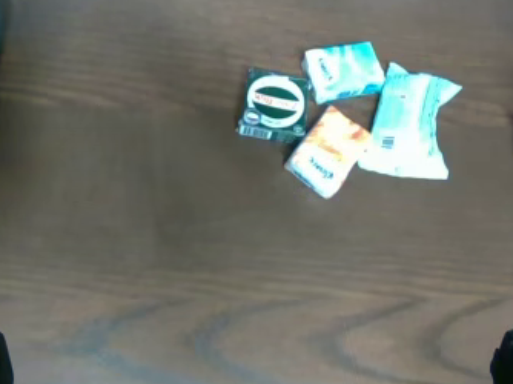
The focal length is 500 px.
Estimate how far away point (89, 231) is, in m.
0.438
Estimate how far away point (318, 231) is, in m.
0.467
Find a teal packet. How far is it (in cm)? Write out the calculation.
Pixel: (341, 66)
Opposite edges: (310, 77), (379, 64)
Apparent span = √((379 − 310)² + (77 − 64)²) = 70 px
Real span ≈ 7.3 cm
Distance from the camera = focal length × real span / apparent span = 500 × 7.3 / 70 = 52.1 cm
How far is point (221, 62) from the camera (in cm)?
51.4
